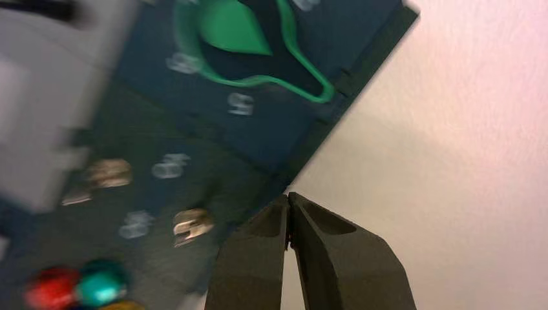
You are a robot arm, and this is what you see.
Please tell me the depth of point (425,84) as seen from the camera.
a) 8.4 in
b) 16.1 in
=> a)
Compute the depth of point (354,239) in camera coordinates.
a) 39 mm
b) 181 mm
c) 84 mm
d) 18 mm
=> c)
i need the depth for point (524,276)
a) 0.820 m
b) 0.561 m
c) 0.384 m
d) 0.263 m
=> d)
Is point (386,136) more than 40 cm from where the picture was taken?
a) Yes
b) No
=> b)
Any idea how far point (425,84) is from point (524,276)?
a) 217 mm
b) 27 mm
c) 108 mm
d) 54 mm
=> a)
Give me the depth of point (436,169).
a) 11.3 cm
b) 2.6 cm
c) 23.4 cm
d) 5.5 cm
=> c)
